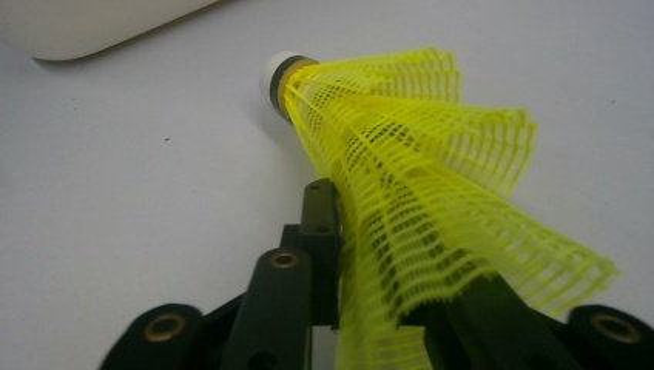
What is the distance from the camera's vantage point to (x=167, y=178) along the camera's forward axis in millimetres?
141

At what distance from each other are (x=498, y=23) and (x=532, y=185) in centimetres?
11.4

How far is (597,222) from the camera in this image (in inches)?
4.98

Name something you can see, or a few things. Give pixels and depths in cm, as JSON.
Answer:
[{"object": "yellow shuttlecock", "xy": [417, 191], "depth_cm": 8.0}]

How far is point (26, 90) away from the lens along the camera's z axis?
0.561ft

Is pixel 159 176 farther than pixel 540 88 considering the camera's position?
No

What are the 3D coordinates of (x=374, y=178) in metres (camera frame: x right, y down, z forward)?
(0.012, -0.002, 0.086)

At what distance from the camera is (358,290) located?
78mm

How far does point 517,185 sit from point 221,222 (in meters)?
0.116

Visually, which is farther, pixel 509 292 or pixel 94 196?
pixel 94 196

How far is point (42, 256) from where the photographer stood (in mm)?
123

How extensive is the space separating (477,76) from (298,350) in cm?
16.8

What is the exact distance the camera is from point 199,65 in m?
0.179

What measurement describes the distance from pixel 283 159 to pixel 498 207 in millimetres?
87

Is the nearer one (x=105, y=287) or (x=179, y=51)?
(x=105, y=287)

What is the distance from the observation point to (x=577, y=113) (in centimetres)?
15.7

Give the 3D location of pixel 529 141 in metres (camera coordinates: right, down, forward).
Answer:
(0.087, -0.019, 0.143)

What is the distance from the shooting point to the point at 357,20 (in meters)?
0.199
